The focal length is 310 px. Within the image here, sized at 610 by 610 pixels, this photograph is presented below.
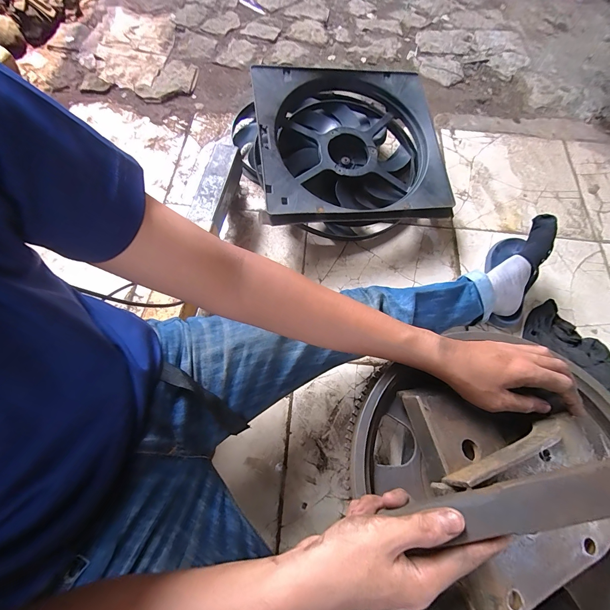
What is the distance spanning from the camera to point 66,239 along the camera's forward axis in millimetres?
205

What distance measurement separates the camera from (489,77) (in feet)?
3.817

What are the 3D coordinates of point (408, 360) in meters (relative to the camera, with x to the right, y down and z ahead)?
(0.111, 0.059, 0.332)

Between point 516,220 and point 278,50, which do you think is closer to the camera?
point 516,220

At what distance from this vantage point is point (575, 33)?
126.4 cm

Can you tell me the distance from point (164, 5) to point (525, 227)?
4.940 feet

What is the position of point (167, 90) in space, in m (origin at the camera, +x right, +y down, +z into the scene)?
(-0.448, -0.698, 1.016)

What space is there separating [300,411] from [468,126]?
1067 mm

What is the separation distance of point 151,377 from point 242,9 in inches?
59.98

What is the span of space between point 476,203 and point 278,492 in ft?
2.996

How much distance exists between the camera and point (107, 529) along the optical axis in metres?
0.320

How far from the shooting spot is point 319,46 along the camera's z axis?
1.169 m

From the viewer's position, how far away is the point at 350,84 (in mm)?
860

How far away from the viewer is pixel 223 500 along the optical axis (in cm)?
41.4

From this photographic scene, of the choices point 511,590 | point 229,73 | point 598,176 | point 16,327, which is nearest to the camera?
point 16,327

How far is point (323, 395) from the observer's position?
67.3 cm

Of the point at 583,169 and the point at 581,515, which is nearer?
the point at 581,515

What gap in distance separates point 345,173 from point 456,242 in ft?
1.172

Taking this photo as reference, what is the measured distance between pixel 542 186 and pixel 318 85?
72.0 centimetres

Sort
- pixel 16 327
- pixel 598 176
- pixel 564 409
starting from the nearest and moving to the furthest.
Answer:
pixel 16 327 < pixel 564 409 < pixel 598 176

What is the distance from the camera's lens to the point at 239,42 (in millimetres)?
1132

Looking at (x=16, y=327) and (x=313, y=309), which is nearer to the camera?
(x=16, y=327)

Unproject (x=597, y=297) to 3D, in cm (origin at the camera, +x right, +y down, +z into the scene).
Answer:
(73.9, -2.0, 78.6)
